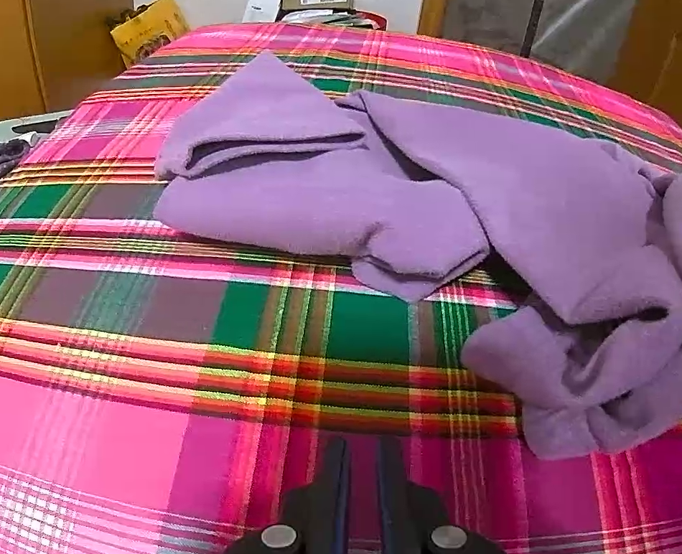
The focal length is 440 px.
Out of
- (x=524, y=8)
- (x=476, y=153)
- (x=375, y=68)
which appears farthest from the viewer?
(x=524, y=8)

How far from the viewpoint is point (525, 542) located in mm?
116

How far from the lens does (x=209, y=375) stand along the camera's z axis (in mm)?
156

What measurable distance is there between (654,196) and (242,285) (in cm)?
23.7

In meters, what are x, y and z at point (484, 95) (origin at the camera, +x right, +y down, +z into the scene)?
(0.136, -0.182, 0.389)

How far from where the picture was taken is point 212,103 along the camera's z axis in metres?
0.24

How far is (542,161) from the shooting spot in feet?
0.71

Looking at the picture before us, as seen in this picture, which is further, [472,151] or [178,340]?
[472,151]

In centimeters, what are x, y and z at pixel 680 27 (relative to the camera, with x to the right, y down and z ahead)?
(97.0, -79.2, 85.2)

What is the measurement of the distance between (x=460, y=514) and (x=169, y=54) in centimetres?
51.6

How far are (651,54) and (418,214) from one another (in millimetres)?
1479

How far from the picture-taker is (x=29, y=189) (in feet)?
0.80

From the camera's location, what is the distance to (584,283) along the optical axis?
15.7 cm

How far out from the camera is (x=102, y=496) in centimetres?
11.9

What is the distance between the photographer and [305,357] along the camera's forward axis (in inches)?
6.50

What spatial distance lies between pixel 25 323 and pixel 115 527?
0.362 feet

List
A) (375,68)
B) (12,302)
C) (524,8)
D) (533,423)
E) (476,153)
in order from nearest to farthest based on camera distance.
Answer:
1. (533,423)
2. (12,302)
3. (476,153)
4. (375,68)
5. (524,8)

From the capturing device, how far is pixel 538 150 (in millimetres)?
223

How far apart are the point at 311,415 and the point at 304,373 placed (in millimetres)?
18

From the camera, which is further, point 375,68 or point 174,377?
point 375,68

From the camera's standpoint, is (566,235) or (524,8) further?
(524,8)

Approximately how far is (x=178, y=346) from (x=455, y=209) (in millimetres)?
128

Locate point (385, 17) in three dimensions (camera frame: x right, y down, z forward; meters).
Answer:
(0.117, -0.778, 1.143)
